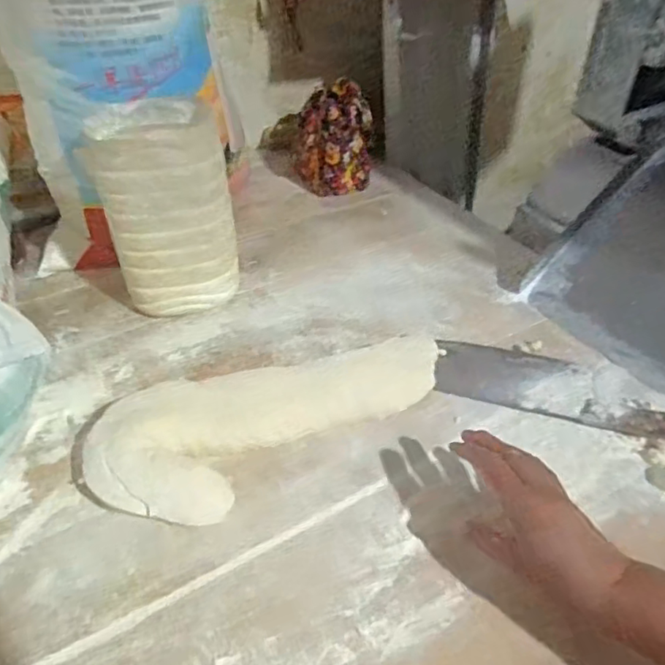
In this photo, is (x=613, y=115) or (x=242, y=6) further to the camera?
(x=242, y=6)

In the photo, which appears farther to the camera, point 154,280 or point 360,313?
point 360,313

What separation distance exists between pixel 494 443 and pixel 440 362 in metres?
0.175

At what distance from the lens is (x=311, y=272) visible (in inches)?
32.53

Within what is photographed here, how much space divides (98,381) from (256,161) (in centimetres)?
64.0

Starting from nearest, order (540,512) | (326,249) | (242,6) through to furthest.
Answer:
(540,512) < (326,249) < (242,6)

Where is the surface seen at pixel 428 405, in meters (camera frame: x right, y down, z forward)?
(0.105, 0.080, 0.632)

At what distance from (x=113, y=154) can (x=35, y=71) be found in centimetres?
24.4

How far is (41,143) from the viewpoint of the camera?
0.794 metres

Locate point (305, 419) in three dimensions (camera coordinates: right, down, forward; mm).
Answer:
(-28, 91, 600)

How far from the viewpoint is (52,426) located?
0.608 m

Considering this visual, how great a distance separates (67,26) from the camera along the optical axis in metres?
0.658

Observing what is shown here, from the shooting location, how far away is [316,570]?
49.4cm

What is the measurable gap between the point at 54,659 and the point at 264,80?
3.305 feet

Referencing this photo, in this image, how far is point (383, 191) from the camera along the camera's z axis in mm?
1020

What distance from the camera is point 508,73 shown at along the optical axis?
1468 mm

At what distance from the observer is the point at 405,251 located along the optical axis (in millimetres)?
862

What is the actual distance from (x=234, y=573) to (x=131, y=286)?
39.8cm

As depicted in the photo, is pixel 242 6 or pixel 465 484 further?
pixel 242 6

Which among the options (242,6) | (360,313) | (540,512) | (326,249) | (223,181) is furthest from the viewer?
(242,6)

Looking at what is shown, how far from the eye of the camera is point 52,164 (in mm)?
797

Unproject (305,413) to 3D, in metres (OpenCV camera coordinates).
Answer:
(-0.029, 0.085, 0.602)

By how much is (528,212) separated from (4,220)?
2.521 ft
